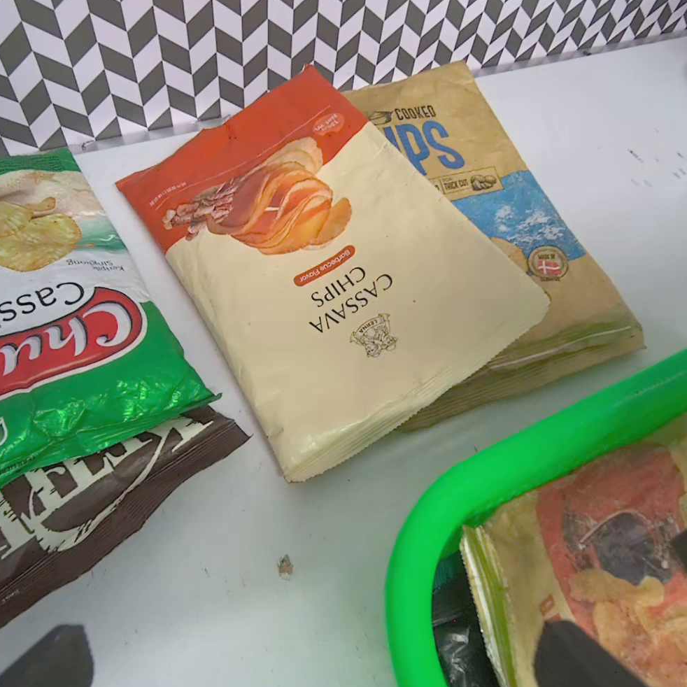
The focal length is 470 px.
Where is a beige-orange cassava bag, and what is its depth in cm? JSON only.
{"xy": [355, 295], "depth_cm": 33.1}
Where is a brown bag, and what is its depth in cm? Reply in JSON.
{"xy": [429, 112], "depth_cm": 42.8}
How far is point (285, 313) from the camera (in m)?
0.337
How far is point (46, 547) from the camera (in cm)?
24.2
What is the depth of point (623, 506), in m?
0.235
